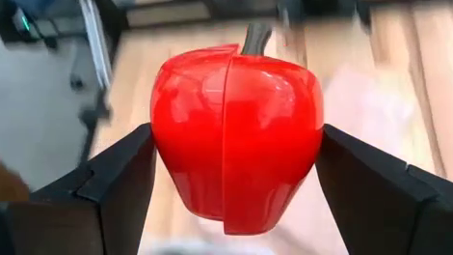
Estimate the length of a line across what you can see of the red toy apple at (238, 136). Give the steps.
Real size ≈ 4.9 cm
Edges: (166, 166), (322, 102)
Apparent size = √((322 - 166)² + (166 - 102)²) = 169 px
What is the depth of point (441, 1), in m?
0.471
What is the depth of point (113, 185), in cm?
6.7
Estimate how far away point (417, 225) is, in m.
0.062
